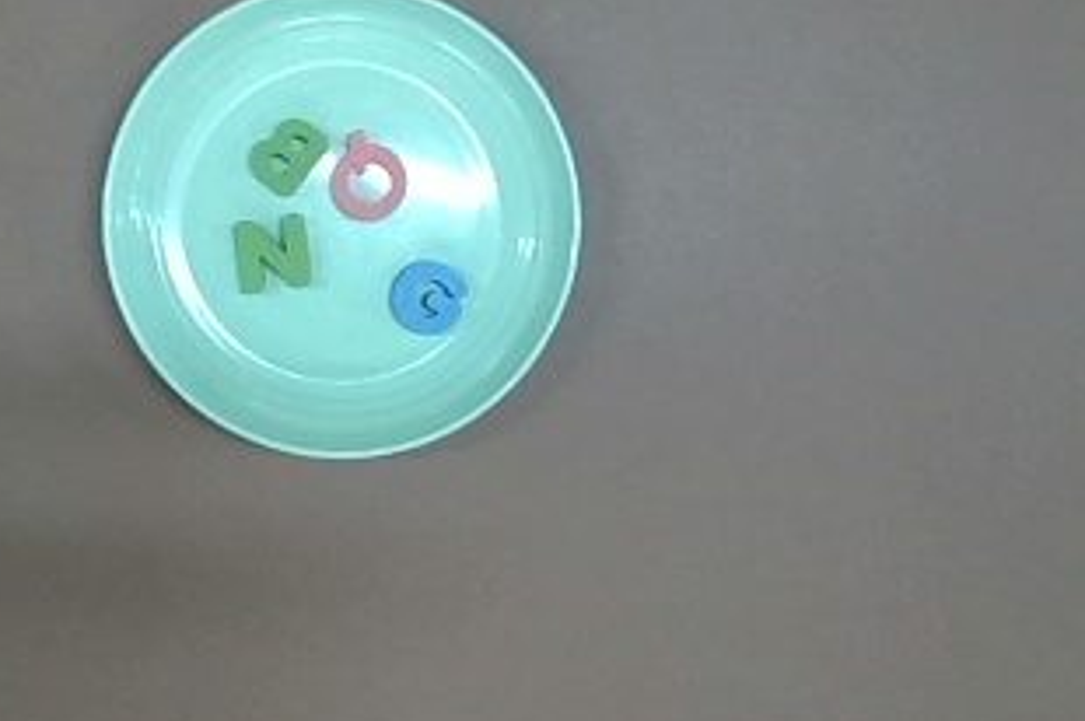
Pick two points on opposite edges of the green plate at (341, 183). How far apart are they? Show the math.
Real size ≈ 19.8 cm
Opposite edges: (103, 220), (579, 220)
Apparent size = 579 − 103 = 476 px
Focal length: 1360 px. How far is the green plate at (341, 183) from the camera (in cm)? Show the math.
Distance from the camera = focal length × real size ÷ apparent size = 1360 × 19.8 ÷ 476 = 56.6 cm
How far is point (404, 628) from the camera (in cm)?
59.6
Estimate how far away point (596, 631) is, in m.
0.600
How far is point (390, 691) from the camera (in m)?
0.597
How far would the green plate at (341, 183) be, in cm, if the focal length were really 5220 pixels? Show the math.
Distance from the camera = focal length × real size ÷ apparent size = 5220 × 19.8 ÷ 476 = 217.1 cm
